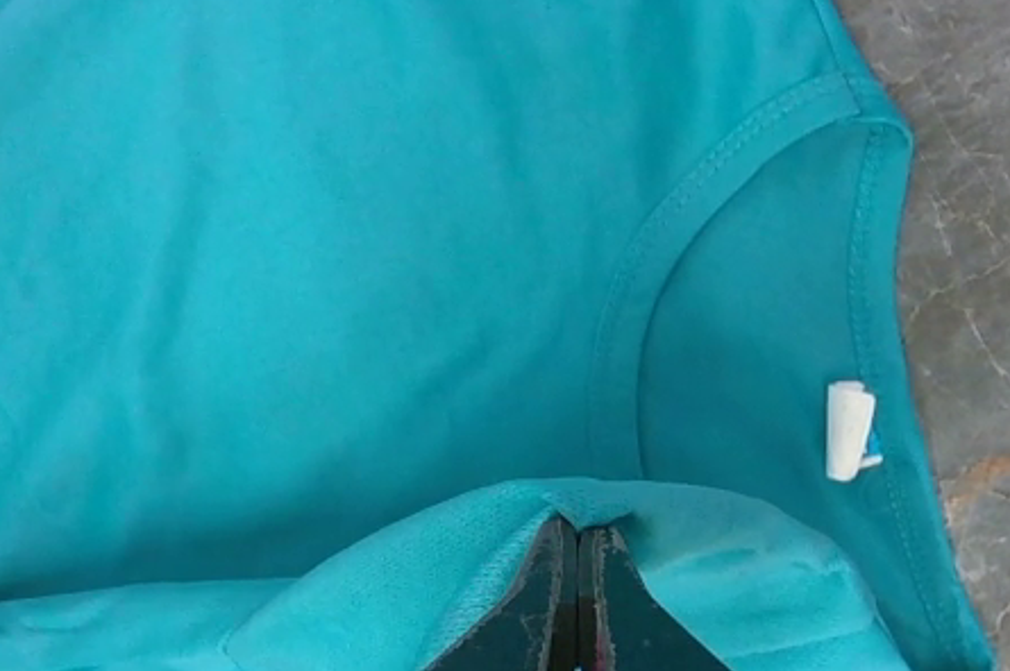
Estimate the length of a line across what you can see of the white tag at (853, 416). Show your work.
Physical size ≈ 2.8 cm
Edges: (853, 381), (853, 479)
Apparent size = 479 - 381 = 98 px
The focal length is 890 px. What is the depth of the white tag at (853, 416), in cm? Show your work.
Distance = focal length * physical size / apparent size = 890 * 2.8 / 98 = 25.4 cm
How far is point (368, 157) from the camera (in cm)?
27.1
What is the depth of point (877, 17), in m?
0.245
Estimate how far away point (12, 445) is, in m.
0.303
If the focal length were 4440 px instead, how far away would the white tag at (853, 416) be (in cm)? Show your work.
Distance = focal length * physical size / apparent size = 4440 * 2.8 / 98 = 126.9 cm
